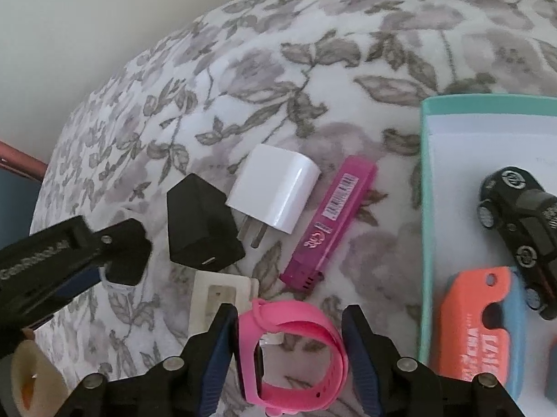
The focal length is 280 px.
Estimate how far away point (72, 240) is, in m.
0.098
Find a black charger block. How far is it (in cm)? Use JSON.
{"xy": [201, 227], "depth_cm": 14.9}
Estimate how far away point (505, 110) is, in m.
0.103
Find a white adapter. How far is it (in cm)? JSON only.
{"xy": [272, 188], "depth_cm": 15.2}
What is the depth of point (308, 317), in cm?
10.6
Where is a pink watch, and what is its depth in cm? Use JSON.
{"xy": [298, 318], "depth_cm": 10.5}
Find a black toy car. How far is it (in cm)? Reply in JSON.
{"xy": [519, 196], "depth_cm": 9.0}
